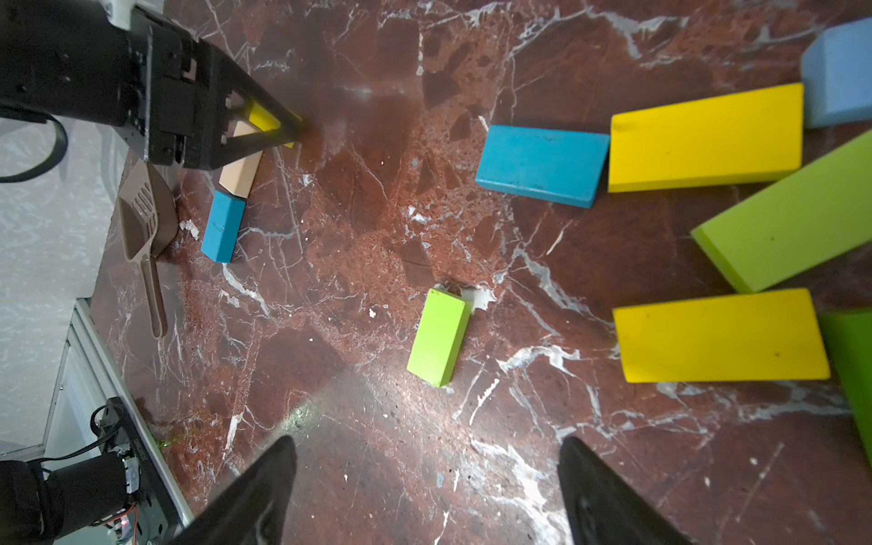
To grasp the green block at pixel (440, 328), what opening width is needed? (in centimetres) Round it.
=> 3 centimetres.
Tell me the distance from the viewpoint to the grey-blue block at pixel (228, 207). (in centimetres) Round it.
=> 29 centimetres.
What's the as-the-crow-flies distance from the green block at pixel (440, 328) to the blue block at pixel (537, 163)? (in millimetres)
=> 98 millimetres.
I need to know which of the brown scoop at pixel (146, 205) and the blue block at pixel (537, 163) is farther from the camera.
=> The brown scoop.
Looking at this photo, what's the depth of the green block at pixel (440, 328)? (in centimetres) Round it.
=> 18 centimetres.
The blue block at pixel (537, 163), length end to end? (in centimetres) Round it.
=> 6 centimetres.
